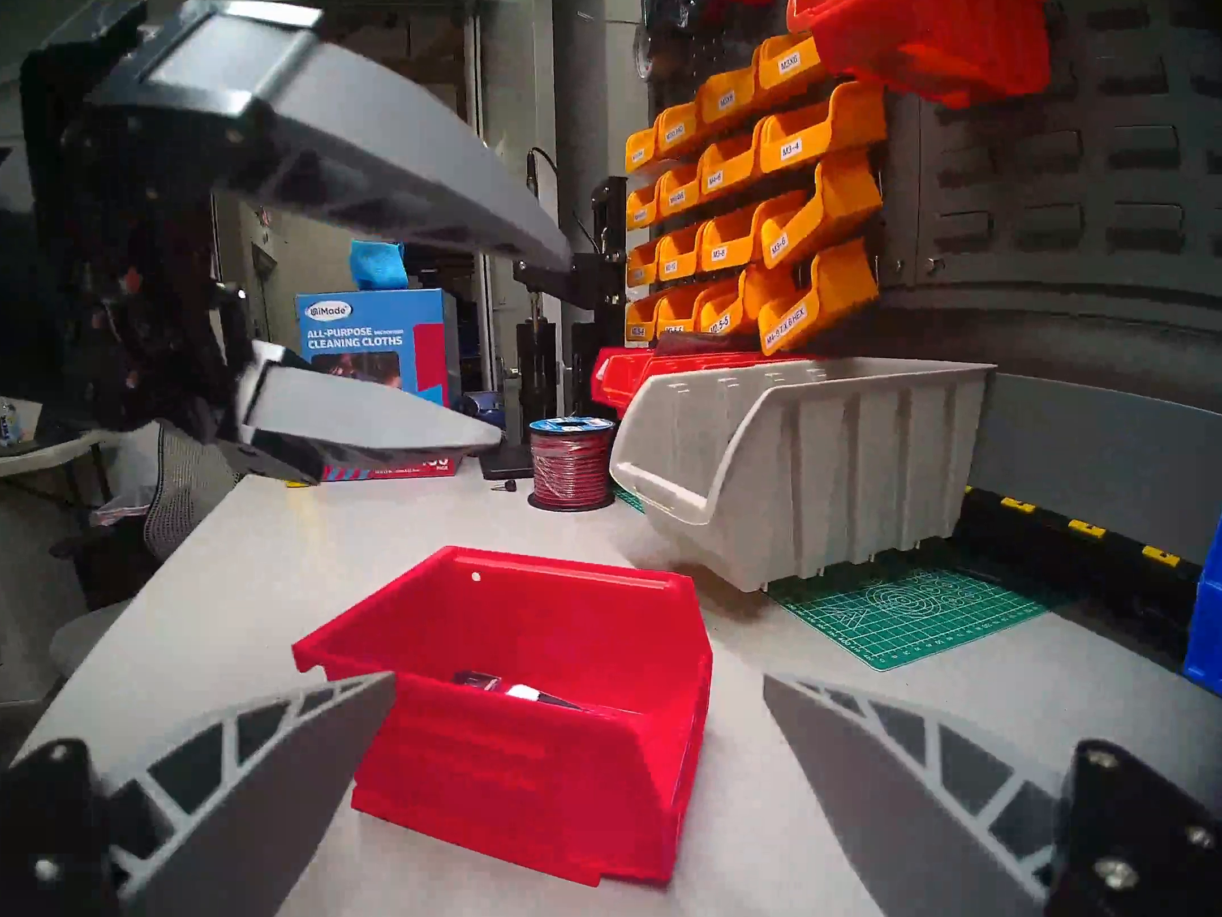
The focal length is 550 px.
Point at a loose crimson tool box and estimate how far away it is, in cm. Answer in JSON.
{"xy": [532, 712], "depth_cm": 16.2}
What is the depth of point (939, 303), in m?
0.402
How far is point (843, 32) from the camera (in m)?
0.260
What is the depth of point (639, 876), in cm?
17.6
